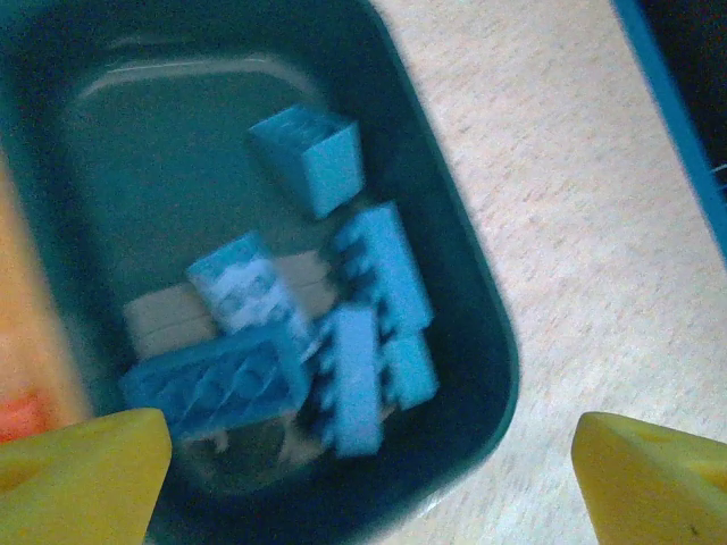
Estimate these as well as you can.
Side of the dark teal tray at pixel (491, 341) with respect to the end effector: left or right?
right
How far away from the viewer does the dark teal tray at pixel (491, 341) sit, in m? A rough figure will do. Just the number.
0.20
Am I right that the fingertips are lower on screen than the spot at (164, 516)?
no
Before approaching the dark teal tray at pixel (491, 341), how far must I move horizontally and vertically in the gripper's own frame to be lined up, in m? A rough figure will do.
right: 0.06, down: 0.05
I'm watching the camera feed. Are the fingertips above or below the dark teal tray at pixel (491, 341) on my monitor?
below
